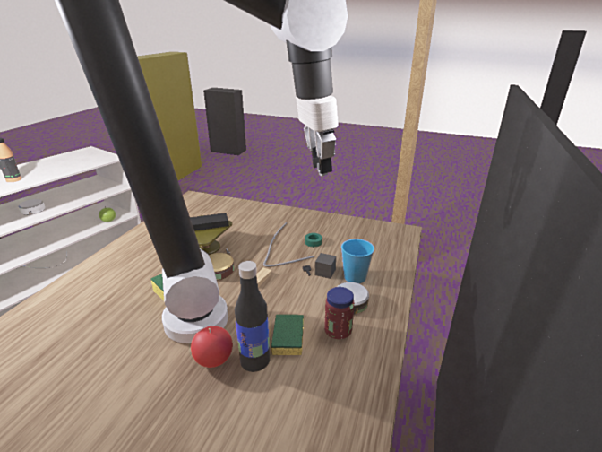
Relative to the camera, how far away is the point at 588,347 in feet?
1.200

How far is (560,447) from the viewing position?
391mm

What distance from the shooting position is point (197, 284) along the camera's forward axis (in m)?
0.782

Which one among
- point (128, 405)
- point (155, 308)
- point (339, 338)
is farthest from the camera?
point (155, 308)

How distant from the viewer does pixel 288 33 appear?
0.646 metres

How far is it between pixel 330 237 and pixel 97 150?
131.7cm

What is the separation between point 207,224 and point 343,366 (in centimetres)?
57.0

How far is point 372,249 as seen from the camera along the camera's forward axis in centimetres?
99.2

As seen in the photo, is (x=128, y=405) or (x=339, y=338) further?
(x=339, y=338)

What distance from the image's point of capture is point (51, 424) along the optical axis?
681 millimetres

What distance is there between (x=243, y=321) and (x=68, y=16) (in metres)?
0.528

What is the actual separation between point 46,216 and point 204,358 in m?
1.247

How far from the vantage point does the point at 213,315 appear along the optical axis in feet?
2.825

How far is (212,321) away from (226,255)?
258 millimetres

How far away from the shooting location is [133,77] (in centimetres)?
60.6

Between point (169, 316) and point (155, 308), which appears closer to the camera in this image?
point (169, 316)

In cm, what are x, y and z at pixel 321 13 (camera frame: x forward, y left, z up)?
(62.8, -3.3, 34.4)

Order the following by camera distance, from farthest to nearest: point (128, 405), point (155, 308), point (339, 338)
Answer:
point (155, 308)
point (339, 338)
point (128, 405)

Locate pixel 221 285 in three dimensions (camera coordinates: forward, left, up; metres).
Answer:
(1.009, 0.202, -0.153)

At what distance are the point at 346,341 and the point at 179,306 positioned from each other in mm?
354

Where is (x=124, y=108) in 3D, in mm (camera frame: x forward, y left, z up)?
(613, 270, 180)

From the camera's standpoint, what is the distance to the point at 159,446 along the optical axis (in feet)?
2.109
